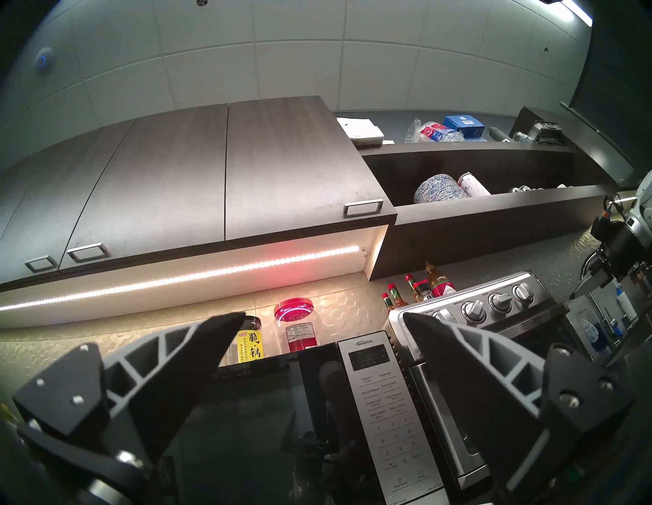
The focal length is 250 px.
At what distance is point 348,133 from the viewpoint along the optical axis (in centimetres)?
99.1

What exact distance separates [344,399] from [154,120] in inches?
51.40

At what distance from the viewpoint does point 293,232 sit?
0.626 meters

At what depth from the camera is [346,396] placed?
1.146ft

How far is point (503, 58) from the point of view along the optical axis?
166.2 centimetres

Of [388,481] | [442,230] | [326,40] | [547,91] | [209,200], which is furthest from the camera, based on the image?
[547,91]

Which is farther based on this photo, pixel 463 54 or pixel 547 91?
pixel 547 91

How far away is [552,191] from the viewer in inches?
35.40

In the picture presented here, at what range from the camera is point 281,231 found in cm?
61.3

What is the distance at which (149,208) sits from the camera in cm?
64.1

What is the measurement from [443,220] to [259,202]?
552 millimetres

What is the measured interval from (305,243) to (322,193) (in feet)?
0.503

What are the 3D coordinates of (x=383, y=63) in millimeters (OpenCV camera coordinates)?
(422, -1332, 1602)

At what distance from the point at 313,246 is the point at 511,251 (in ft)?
3.044

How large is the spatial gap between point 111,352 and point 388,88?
2248 millimetres

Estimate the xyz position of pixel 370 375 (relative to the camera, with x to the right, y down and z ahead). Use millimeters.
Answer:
(73, 192, 371)

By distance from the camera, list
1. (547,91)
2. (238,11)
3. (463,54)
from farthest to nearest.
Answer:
(547,91) → (463,54) → (238,11)

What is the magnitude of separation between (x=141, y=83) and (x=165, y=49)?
0.910 feet

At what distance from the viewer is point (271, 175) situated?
75.2cm

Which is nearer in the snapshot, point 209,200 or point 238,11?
point 209,200

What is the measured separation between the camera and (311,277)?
89.2cm

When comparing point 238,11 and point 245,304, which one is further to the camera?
point 238,11

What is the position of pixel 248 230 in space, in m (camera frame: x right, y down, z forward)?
(-0.188, -0.050, 0.609)
